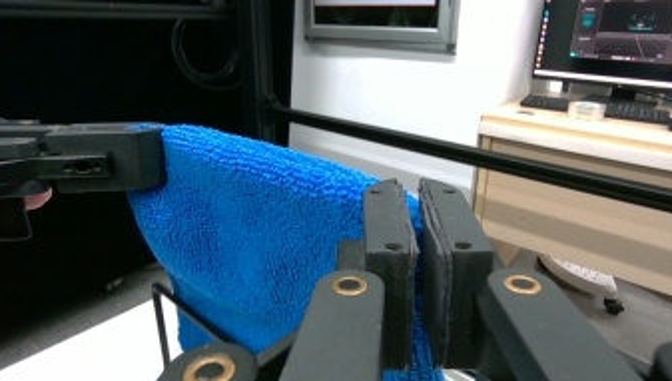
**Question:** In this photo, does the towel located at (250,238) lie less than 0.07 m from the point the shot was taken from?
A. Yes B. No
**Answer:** B.

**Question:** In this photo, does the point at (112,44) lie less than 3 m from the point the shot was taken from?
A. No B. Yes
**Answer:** B.

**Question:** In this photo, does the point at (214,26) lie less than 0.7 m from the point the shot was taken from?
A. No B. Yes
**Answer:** A.

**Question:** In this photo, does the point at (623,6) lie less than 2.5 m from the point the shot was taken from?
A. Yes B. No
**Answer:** A.

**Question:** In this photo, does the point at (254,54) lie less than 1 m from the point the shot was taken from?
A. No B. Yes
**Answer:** A.

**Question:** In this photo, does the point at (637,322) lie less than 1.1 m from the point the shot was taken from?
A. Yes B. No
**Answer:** B.

